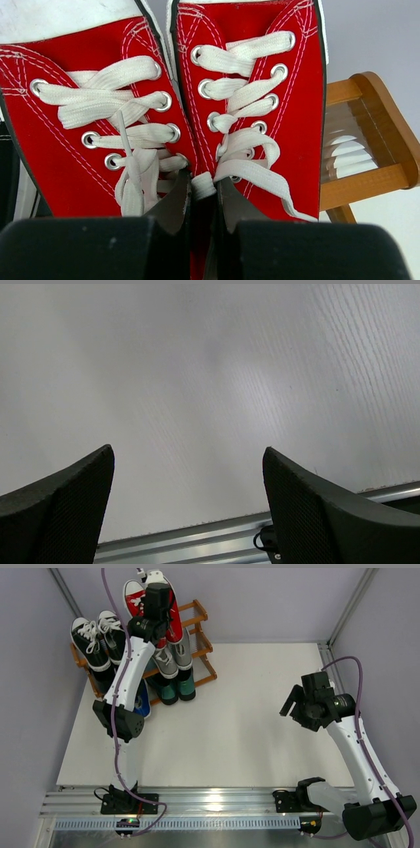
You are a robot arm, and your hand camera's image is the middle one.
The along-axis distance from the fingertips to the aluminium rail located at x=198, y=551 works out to 3.7 centimetres.
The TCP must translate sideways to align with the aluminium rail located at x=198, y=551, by 1.1 centimetres to the right.
